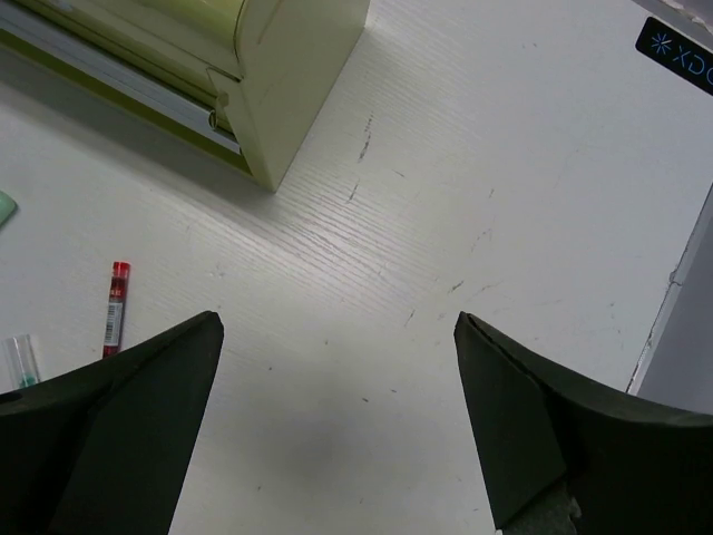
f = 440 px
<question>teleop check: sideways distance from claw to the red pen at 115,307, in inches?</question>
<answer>6.4 in to the left</answer>
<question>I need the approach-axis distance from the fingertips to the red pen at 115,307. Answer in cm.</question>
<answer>9.0 cm</answer>
